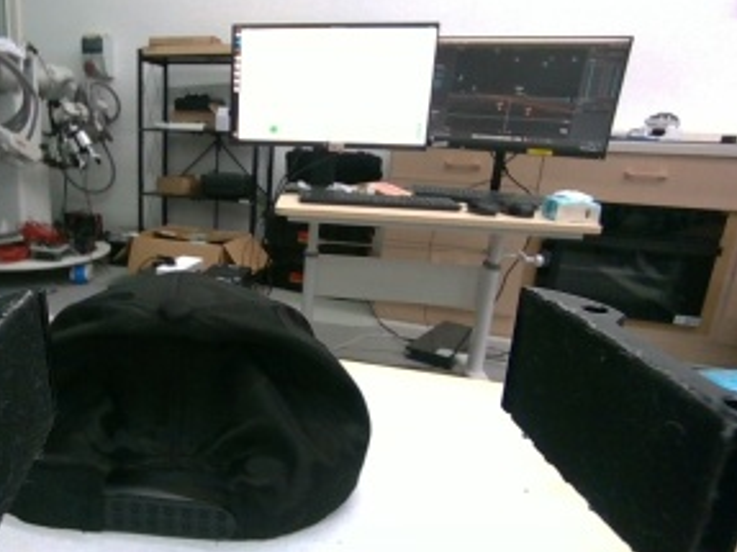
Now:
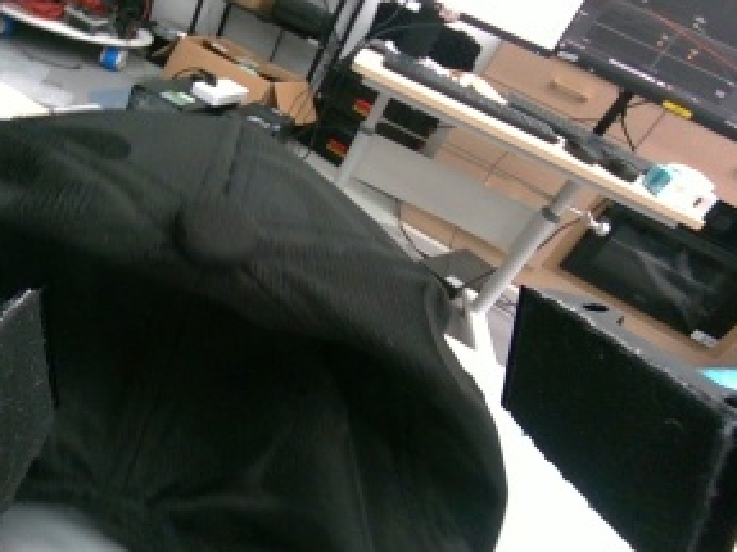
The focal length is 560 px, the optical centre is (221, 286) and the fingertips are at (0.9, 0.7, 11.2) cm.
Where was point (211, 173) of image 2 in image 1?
[169, 291]
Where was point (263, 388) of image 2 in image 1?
[225, 376]
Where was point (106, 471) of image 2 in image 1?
[168, 448]
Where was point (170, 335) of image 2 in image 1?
[176, 366]
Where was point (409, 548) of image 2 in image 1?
[323, 431]
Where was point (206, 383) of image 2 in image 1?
[201, 384]
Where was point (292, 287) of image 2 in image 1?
[213, 319]
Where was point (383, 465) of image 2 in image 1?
[297, 397]
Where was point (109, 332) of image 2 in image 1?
[149, 375]
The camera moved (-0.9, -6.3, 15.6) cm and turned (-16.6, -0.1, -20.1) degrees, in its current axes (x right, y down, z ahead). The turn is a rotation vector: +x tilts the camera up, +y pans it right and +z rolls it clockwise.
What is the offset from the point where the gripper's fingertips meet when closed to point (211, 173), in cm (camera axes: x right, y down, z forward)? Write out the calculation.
In image 1: (169, 291)
Lens distortion: small
Corrected for the turn = (169, 291) rotated by (16.6, 0.1, 20.1) degrees = (198, 109)
Disparity in y = 109 - 173 = -64 px
Pixels from centre = 109 - 286 = -177 px
Depth = (focal length * move down - pixels from centre * move ahead) / disparity = (560 * (-6.3) - (-177) * 15.6) / (-64) = (-3528 - (-2761.2)) / (-64) = -766.8 / (-64) = 12.0 cm
Right of the camera = (x - centre x) * depth / focal length = (211 - 221) * 12.0 / 560 = -0.2 cm
Down from the camera = (y - centre y) * depth / focal length = (173 - 286) * 12.0 / 560 = -2.4 cm
From the fingertips = (right, down, depth) - fingertips = (-0.2, -2.4, 12.0) - (0.9, 0.7, 11.2) = (-1.1, -3.1, 0.8) cm
Between the fingers? no
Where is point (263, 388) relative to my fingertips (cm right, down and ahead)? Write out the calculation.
In image 1: (225, 376)
Lens distortion: small
Corrected for the turn = (225, 376) rotated by (16.6, 0.1, 20.1) degrees = (223, 212)
Disparity in y = 212 - 388 = -176 px
Pixels from centre = 212 - 286 = -74 px
Depth = (focal length * move down - pixels from centre * move ahead) / disparity = (560 * (-6.3) - (-74) * 15.6) / (-176) = (-3528 - (-1154.4)) / (-176) = -2373.6 / (-176) = 13.5 cm
Right of the camera = (x - centre x) * depth / focal length = (263 - 221) * 13.5 / 560 = 1.0 cm
Down from the camera = (y - centre y) * depth / focal length = (388 - 286) * 13.5 / 560 = 2.5 cm
From the fingertips = (right, down, depth) - fingertips = (1.0, 2.5, 13.5) - (0.9, 0.7, 11.2) = (0.1, 1.8, 2.3) cm
Between the fingers? no
